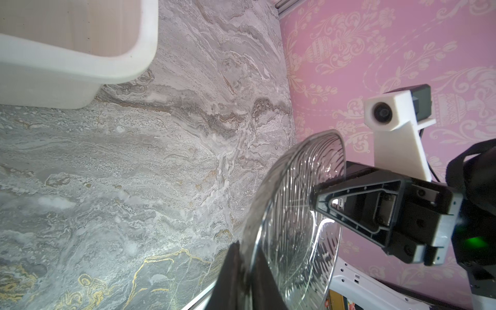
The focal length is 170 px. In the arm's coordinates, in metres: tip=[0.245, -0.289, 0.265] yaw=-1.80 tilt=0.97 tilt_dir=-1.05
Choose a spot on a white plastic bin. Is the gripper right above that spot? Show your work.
White plastic bin: pixel (69, 42)
Where the gripper would land: (121, 205)
Error right in the image ≈ -0.074 m
Error up in the image ≈ 0.208 m
Image right, in the arm's axes = (cos(yaw), sin(yaw)) = (cos(-1.80), sin(-1.80)) = (-0.227, -0.974)
Image up, in the arm's axes = (-sin(yaw), cos(yaw)) = (0.974, -0.227)
Move = error right × image right + error up × image up = -0.074 × (-0.227, -0.974) + 0.208 × (0.974, -0.227) = (0.219, 0.025) m
Target = tip + move = (0.245, -0.289) + (0.219, 0.025) = (0.464, -0.264) m
Length of the move = √(0.219² + 0.025²) = 0.220 m
Lined up (within 0.02 m)? 0.220 ≥ 0.02, so no
